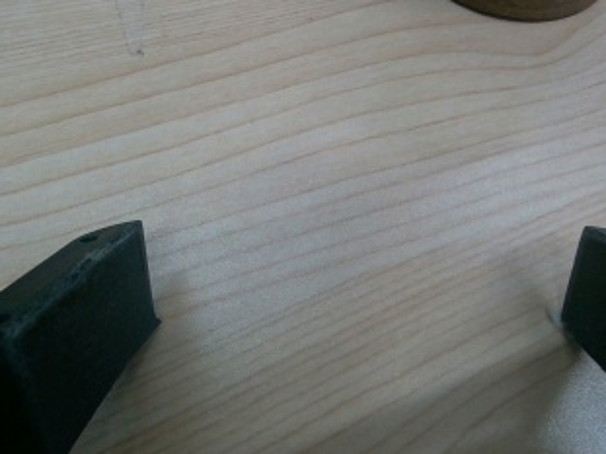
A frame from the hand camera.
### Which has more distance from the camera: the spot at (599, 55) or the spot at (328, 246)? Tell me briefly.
The spot at (599, 55), I'd say.

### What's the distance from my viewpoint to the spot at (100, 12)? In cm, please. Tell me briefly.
13.6 cm from the camera.

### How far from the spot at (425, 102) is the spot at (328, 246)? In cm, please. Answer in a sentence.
The distance is about 5.3 cm.

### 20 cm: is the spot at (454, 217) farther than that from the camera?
No.

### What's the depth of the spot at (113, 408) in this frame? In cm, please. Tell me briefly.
About 8.9 cm from the camera.

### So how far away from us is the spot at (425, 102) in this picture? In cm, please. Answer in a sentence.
I'd estimate 12.1 cm.

